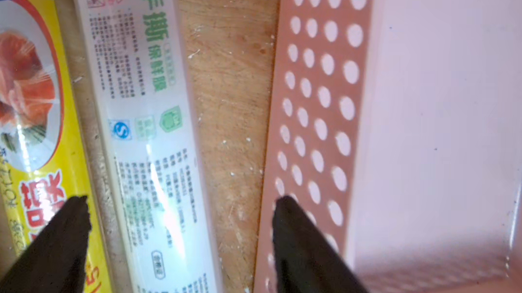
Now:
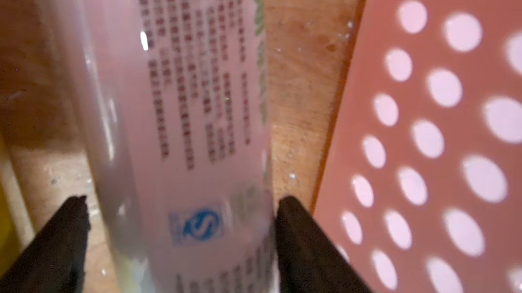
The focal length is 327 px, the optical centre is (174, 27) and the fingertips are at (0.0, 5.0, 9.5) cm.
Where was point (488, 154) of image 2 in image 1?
[326, 86]
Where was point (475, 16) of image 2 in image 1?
[315, 19]
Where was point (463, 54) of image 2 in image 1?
[313, 38]
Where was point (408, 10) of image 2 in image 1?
[294, 22]
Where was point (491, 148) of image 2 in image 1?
[326, 82]
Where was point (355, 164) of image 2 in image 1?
[280, 119]
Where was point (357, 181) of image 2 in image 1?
[282, 129]
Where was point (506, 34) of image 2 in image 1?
[324, 24]
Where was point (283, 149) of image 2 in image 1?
[239, 119]
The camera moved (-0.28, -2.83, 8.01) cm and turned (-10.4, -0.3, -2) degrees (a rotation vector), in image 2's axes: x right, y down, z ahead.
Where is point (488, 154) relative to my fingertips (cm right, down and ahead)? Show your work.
Same point in image 1: (326, 86)
Lens distortion: small
Corrected for the turn = (326, 86) rotated by (10.4, 0.3, 2) degrees = (324, 31)
Shift in x = 324 - 488 = -164 px
Pixels from centre = 324 - 174 = 150 px
Depth = (focal length * move right - pixels from centre * move ahead) / shift = (327 * (-0.28) - 150 * 8.01) / (-164) = (-91.56 - 1201.5) / (-164) = -1293.06 / (-164) = 7.9 cm
Right of the camera ~ 7.6 cm
Down from the camera ~ 2.9 cm
Offset = (right, down, depth) - fingertips = (7.6, 2.9, 7.9) - (0.0, 5.0, 9.5) = (7.6, -2.1, -1.6) cm
Between the fingers? no
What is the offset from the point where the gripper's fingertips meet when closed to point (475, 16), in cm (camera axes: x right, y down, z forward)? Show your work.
Same point in image 1: (315, 19)
Lens distortion: small
Corrected for the turn = (315, 19) rotated by (10.4, 0.3, 2) degrees = (321, -36)
Shift in x = 321 - 475 = -154 px
Pixels from centre = 321 - 174 = 147 px
Depth = (focal length * move right - pixels from centre * move ahead) / shift = (327 * (-0.28) - 147 * 8.01) / (-154) = (-91.56 - 1177.47) / (-154) = -1269.03 / (-154) = 8.2 cm
Right of the camera = (x - centre x) * depth / focal length = (475 - 174) * 8.2 / 327 = 7.5 cm
Down from the camera = (y - centre y) * depth / focal length = (16 - 27) * 8.2 / 327 = -0.3 cm
Offset = (right, down, depth) - fingertips = (7.5, -0.3, 8.2) - (0.0, 5.0, 9.5) = (7.5, -5.3, -1.3) cm
Between the fingers? no
